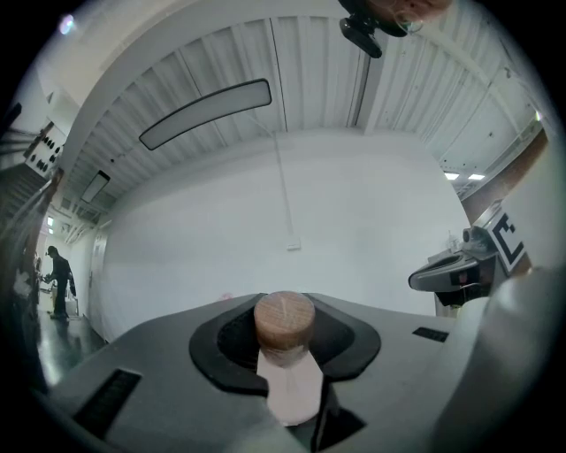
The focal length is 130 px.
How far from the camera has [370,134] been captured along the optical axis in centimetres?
118.3

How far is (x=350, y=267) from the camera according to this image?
2.556 ft

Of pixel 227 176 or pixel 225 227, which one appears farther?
pixel 227 176

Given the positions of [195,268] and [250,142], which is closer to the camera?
[195,268]

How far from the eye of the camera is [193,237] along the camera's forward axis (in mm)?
997

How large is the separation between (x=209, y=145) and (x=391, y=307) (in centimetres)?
227.2

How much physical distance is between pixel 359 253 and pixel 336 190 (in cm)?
50.2

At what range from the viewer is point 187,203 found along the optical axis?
1.143m

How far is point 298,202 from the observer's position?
988mm

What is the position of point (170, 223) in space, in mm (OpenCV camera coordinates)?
(-1118, -30, 1091)

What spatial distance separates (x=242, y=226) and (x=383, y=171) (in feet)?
4.353

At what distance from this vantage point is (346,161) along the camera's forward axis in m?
1.084

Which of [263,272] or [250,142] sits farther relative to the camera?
[250,142]

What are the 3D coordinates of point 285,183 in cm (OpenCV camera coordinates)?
(1.5, -35.1, 106.3)

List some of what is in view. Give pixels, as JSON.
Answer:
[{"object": "round wooden stopper", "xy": [284, 319]}]

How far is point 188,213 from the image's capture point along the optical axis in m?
1.093

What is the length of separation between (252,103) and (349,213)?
1.064 metres

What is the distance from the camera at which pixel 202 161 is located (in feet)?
4.428
